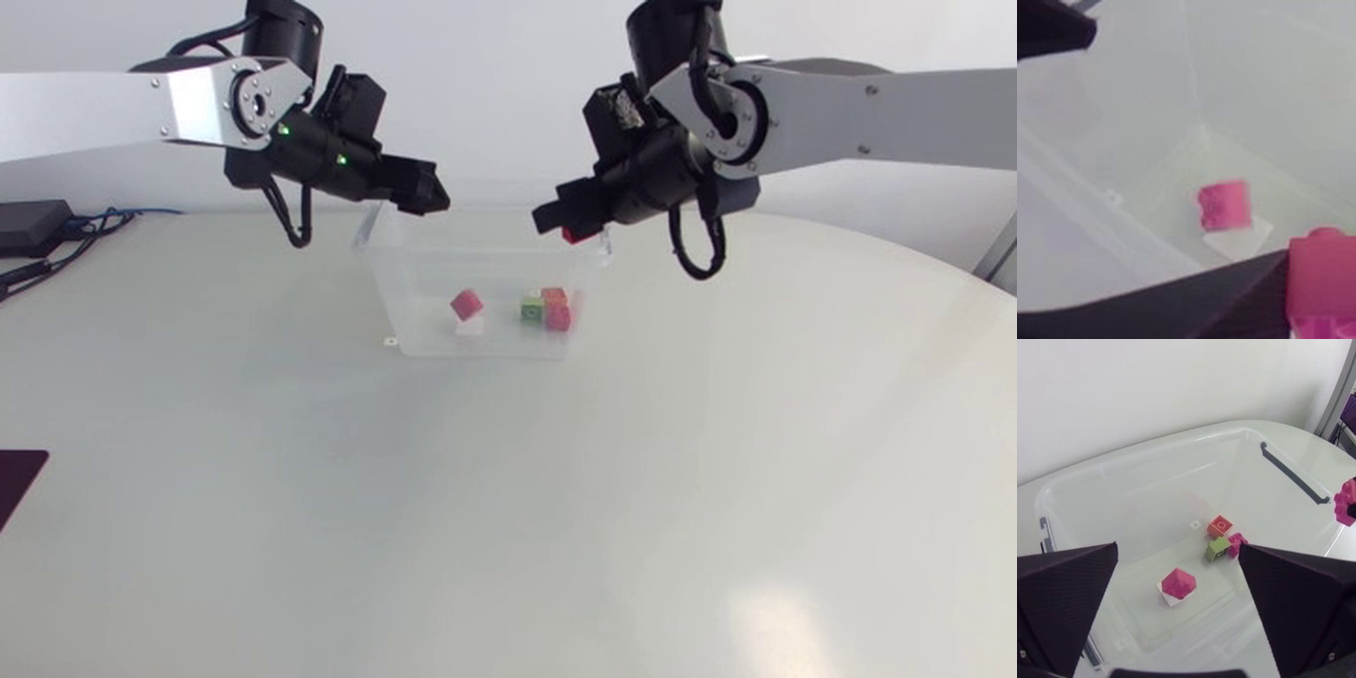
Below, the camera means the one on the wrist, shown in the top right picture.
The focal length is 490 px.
**Question:** Camera-to-pixel column 1144, row 213 range?
(A) 26.8 cm
(B) 38.8 cm
**Answer:** (B) 38.8 cm

**Question:** how far is it pixel column 1307, row 78 to pixel column 1052, row 185
(A) 38.0 cm
(B) 79.0 cm
(C) 18.3 cm
**Answer:** (C) 18.3 cm

**Question:** Pixel column 1221, row 196 is how far from the camera?
(A) 31.3 cm
(B) 14.7 cm
**Answer:** (A) 31.3 cm

**Question:** Camera-to-pixel column 1312, row 99 range?
(A) 15.6 cm
(B) 31.7 cm
**Answer:** (B) 31.7 cm

**Question:** Tell me how far into the scene pixel column 1052, row 185 sits, measured from the camera.
(A) 20.5 cm
(B) 31.6 cm
(C) 13.3 cm
(D) 8.6 cm
**Answer:** (A) 20.5 cm

